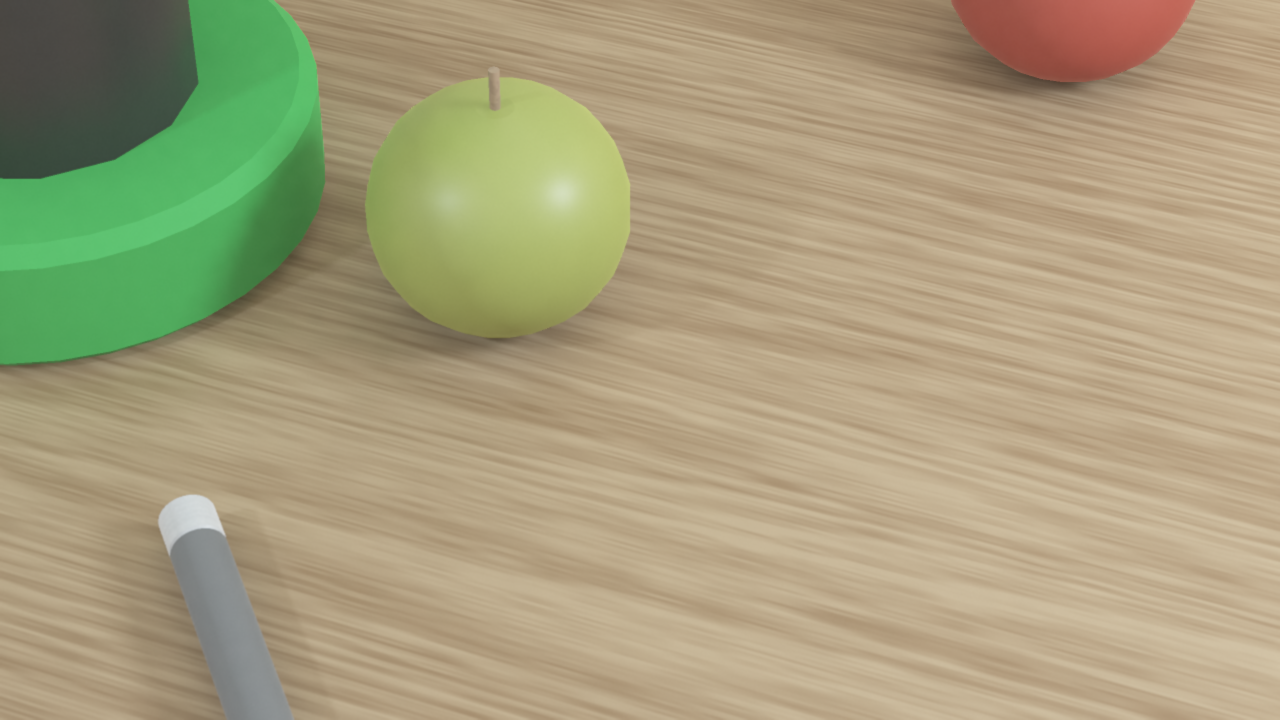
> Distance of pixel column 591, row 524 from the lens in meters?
The estimated depth of pixel column 591, row 524 from the camera is 0.568 meters.
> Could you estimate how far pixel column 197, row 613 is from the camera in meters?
Seen from the camera, pixel column 197, row 613 lies at a depth of 0.535 meters.
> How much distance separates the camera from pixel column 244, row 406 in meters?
The depth of pixel column 244, row 406 is 0.597 meters.
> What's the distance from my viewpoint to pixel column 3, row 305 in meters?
From where the picture was taken, pixel column 3, row 305 is about 0.590 meters away.
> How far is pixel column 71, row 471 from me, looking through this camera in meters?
In camera coordinates, pixel column 71, row 471 has a depth of 0.580 meters.
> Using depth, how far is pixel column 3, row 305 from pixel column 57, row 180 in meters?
Between pixel column 3, row 305 and pixel column 57, row 180, the distance is 0.033 meters.
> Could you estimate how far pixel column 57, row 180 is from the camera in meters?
Looking through the camera, pixel column 57, row 180 is about 0.602 meters away.
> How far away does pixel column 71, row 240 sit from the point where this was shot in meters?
The distance from the camera to pixel column 71, row 240 comes out to 0.586 meters.
